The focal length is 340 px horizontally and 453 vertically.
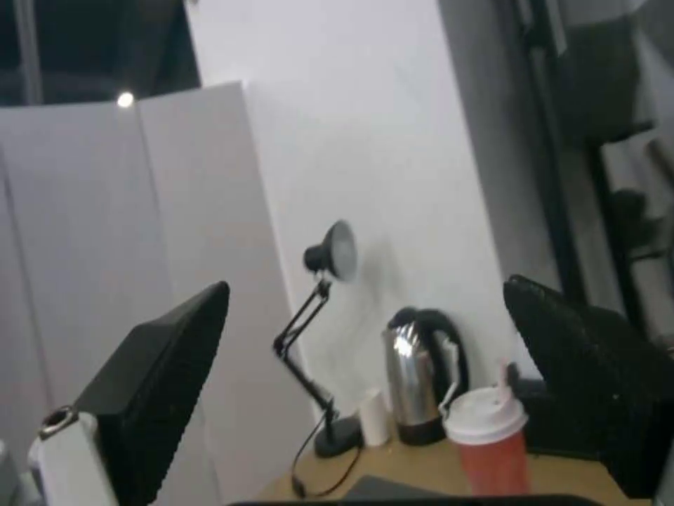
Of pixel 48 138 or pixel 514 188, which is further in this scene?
pixel 48 138

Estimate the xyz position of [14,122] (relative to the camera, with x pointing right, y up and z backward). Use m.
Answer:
(-1.053, 0.325, -1.093)

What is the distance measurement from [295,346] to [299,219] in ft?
1.283

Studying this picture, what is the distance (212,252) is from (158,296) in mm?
218

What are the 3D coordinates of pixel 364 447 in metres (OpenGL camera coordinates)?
(0.066, -0.378, -0.898)

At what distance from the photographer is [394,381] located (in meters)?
0.840

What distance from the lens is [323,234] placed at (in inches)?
46.68

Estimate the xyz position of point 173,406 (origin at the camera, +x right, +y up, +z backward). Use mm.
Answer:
(-43, -29, -88)

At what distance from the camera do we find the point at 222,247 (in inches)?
51.73

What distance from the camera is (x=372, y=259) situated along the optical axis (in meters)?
1.034

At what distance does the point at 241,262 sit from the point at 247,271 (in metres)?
0.034

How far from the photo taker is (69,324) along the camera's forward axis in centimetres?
109.3

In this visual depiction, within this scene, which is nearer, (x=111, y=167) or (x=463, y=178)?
(x=463, y=178)

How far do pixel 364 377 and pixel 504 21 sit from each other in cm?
85.0

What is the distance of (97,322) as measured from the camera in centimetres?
112.5

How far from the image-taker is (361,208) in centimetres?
103.7

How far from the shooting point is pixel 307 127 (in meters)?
1.160

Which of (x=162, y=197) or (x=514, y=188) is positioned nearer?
(x=514, y=188)

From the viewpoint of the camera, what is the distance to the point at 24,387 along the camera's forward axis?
1026 mm

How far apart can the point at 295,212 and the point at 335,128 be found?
32.5cm

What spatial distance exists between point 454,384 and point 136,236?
1.106 metres

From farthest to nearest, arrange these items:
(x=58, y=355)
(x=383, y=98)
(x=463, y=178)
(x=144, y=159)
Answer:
(x=144, y=159), (x=58, y=355), (x=383, y=98), (x=463, y=178)

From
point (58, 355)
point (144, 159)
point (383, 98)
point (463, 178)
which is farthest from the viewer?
point (144, 159)
